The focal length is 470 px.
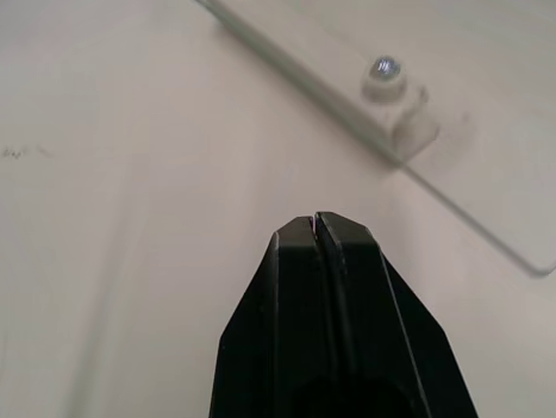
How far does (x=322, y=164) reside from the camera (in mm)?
172

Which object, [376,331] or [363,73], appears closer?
[376,331]

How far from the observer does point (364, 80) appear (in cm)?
16.7

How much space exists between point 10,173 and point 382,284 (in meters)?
0.213

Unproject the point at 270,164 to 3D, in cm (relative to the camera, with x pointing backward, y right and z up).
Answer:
(-18.0, -0.3, 1.7)

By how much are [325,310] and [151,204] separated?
137 mm

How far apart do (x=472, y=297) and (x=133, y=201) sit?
131 mm

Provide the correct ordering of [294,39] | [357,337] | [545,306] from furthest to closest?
1. [294,39]
2. [545,306]
3. [357,337]

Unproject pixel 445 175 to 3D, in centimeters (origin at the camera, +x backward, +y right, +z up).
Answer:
(-16.0, 5.8, 1.2)

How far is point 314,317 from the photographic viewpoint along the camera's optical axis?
64 mm

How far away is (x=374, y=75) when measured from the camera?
165 millimetres

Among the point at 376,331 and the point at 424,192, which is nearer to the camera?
the point at 376,331

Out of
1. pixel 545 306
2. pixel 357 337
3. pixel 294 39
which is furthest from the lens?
pixel 294 39

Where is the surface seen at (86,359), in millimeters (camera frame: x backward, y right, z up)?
(-161, -65, -51)

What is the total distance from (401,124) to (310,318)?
0.383 ft

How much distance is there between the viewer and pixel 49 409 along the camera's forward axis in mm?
155

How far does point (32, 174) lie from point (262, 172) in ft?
0.374

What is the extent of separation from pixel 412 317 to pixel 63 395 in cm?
13.5

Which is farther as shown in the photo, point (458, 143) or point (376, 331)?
point (458, 143)

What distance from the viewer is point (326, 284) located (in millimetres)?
69

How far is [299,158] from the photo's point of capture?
0.580 ft

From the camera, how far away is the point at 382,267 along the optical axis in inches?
2.79

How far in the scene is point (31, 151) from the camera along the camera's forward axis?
0.749ft
